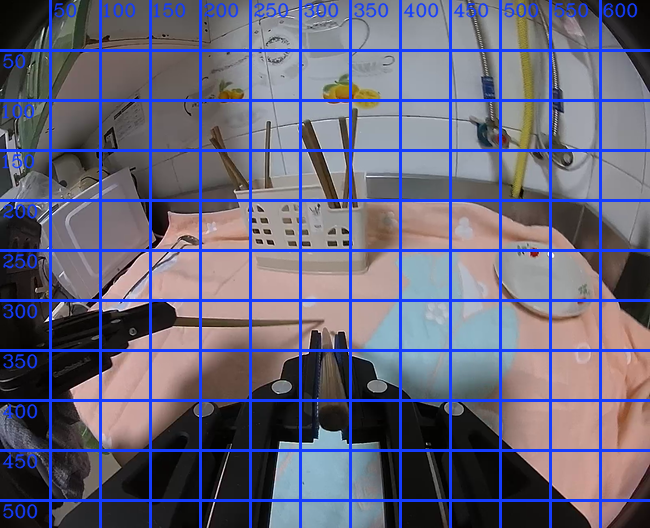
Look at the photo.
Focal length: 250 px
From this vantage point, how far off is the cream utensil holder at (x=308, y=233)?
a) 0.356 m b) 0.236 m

a)

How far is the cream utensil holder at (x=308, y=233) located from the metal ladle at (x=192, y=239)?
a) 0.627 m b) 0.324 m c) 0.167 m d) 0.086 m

b)

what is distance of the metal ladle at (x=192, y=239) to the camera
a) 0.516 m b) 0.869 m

a)

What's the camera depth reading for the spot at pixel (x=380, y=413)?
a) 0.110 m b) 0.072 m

b)

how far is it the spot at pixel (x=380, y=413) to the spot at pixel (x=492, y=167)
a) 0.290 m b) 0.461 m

b)

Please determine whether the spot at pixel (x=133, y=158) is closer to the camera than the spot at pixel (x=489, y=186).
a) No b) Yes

a)

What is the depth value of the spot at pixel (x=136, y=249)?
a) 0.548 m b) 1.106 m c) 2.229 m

a)

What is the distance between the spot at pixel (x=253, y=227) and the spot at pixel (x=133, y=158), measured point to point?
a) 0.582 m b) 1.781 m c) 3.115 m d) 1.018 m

a)

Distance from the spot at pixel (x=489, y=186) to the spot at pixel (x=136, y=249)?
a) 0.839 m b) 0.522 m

a)

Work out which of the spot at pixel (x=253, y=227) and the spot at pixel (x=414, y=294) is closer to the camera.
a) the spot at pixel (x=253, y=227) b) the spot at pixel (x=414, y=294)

b)

